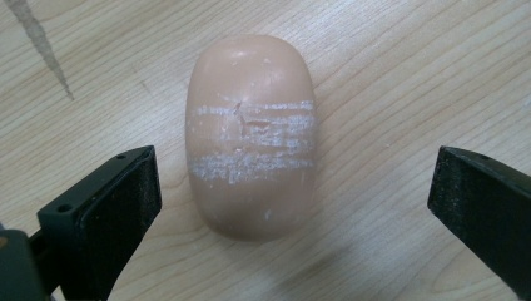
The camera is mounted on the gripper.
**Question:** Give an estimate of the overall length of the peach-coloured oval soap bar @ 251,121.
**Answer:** 8.6 cm

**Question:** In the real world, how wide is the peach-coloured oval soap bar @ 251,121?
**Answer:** 5.4 cm

